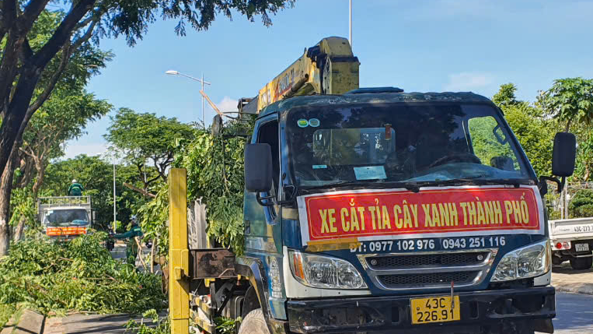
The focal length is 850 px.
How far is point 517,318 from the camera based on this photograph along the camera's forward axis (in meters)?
6.10

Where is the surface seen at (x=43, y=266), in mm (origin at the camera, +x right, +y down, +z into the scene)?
(-5528, 2172, 18529)

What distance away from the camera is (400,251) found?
5986 millimetres

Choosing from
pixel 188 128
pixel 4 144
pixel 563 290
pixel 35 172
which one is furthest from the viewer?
pixel 35 172

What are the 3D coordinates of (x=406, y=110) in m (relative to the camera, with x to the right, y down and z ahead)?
(0.88, -0.45, 6.84)

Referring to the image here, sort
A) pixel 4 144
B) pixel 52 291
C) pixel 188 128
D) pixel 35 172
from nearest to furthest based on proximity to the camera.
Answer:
pixel 188 128
pixel 4 144
pixel 52 291
pixel 35 172

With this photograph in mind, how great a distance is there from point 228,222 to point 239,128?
1176 mm

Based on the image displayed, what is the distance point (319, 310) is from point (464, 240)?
3.82 feet

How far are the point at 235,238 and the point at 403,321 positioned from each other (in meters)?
2.12

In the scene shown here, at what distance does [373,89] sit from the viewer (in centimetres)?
747

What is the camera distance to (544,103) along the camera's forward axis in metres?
54.4

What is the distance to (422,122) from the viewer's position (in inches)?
269

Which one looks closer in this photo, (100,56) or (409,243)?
(409,243)

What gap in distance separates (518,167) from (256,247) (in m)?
2.18

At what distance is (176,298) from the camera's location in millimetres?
8153

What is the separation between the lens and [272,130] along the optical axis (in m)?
6.96

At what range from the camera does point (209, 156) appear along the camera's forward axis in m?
8.31

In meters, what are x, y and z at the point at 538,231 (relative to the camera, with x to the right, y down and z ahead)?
(1.79, 0.48, 6.30)

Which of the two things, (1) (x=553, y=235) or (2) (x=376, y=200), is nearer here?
(2) (x=376, y=200)

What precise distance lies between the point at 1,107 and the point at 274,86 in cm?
493

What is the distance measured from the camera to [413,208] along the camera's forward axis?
607cm

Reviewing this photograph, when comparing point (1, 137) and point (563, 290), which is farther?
point (563, 290)

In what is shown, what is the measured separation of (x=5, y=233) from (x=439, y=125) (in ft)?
62.3
